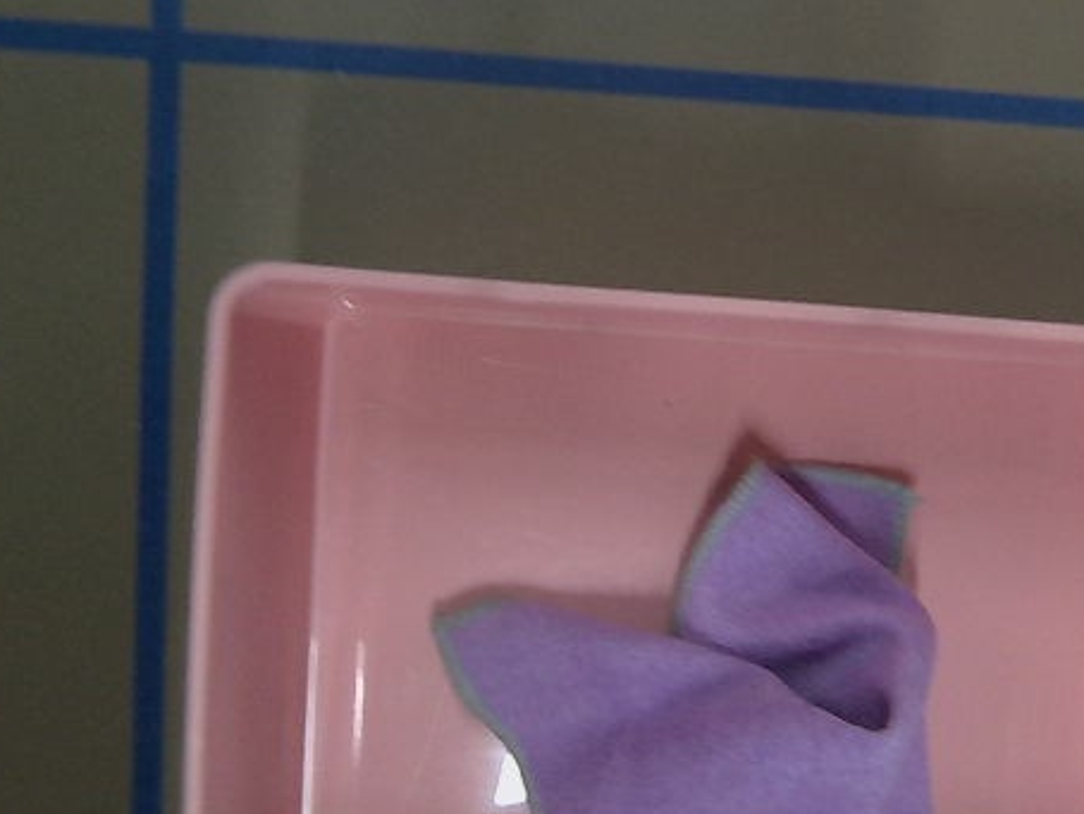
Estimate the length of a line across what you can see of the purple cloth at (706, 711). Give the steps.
True span ≈ 14.3 cm
Edge pixels: (482, 716), (921, 707)
Span in the image = √((921 - 482)² + (716 - 707)²) = 439 px
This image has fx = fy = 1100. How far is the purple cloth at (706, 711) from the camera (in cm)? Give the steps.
Distance = focal length × true span / span in the image = 1100 × 14.3 / 439 = 35.8 cm
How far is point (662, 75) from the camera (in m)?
0.378
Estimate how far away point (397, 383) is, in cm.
37.3
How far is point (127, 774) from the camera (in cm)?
37.6
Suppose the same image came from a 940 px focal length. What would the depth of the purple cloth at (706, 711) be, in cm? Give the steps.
Distance = focal length × true span / span in the image = 940 × 14.3 / 439 = 30.6 cm
